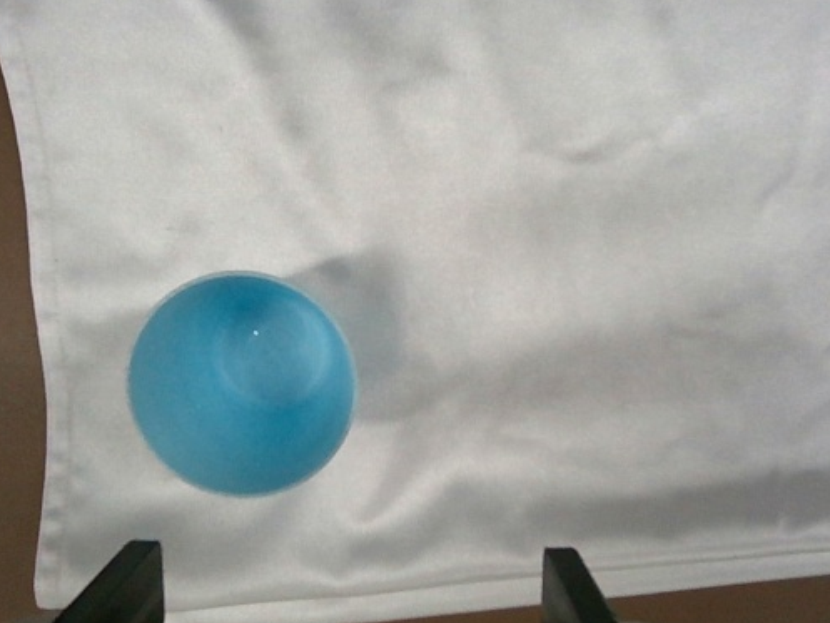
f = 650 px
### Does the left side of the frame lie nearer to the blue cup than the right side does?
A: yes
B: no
A

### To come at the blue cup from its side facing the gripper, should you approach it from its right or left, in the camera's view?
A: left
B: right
B

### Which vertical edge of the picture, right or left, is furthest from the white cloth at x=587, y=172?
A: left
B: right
A

